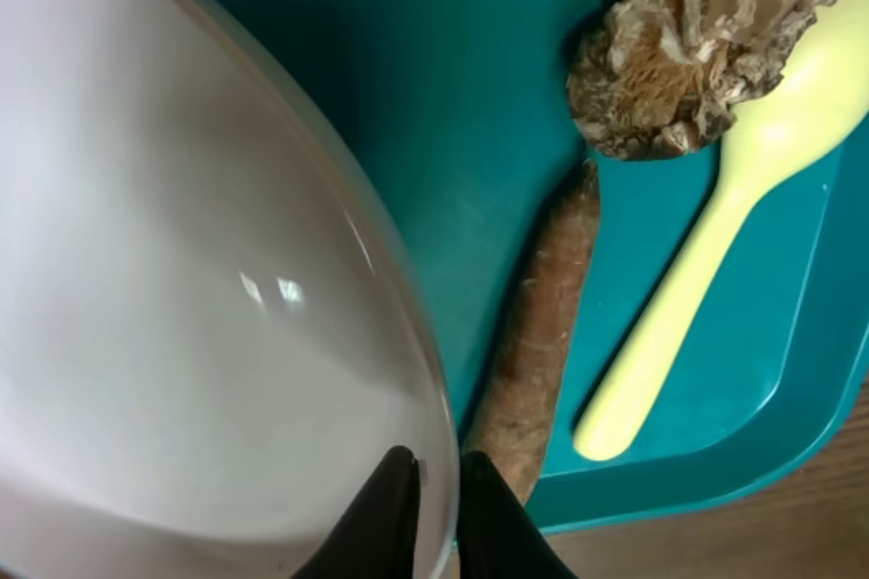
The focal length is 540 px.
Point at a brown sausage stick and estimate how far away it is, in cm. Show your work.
Position in the image: (515, 411)
Edges: (508, 317), (569, 336)
Apparent size = √((569 - 508)² + (336 - 317)²) = 64 px
Real size ≈ 1.7 cm
Depth = focal length × real size / apparent size = 540 × 1.7 / 64 = 14.3 cm
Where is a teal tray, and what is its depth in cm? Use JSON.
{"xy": [427, 61], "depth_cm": 12.1}
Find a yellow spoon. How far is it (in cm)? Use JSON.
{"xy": [793, 124], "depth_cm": 12.3}
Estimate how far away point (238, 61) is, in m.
0.09
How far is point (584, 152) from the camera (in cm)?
13.5
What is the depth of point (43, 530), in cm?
14.0
